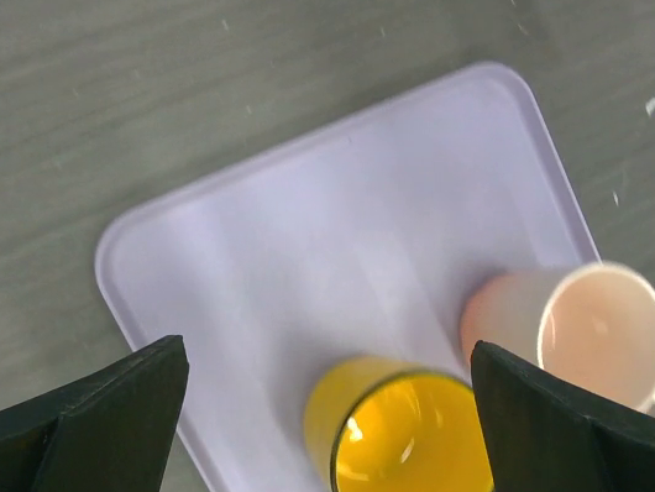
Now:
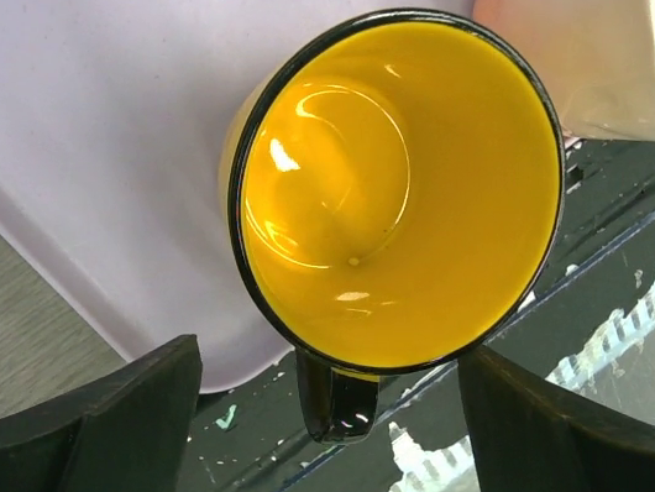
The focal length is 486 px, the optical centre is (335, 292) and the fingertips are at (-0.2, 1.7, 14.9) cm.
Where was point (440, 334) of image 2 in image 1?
out of view
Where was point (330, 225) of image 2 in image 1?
[370, 452]
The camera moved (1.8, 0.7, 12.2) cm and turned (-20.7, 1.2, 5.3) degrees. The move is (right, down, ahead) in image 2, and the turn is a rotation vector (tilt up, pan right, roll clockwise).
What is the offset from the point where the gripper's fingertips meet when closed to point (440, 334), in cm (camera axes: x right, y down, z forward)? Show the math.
Match in image 1: out of view, so can't triangulate
Depth by eye ~ 14.3 cm
Right of the camera = (x - centre x) * depth / focal length = (440 - 335) * 14.3 / 486 = 3.1 cm
Down from the camera = (y - centre y) * depth / focal length = (334 - 292) * 14.3 / 486 = 1.2 cm
From the fingertips = (right, down, depth) - fingertips = (3.1, 1.2, 14.3) - (-0.2, 1.7, 14.9) = (3.3, -0.5, -0.6) cm
Would the fingertips close on that exact spot? maybe
